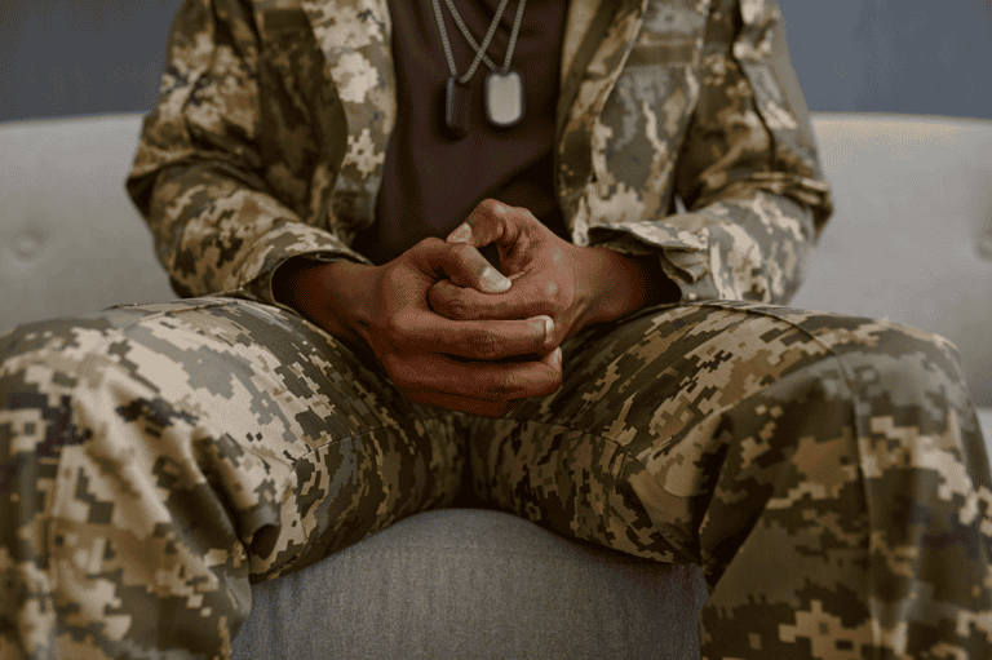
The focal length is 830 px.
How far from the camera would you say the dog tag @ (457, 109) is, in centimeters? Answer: about 66.4cm
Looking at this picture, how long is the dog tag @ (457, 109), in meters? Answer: about 0.050m
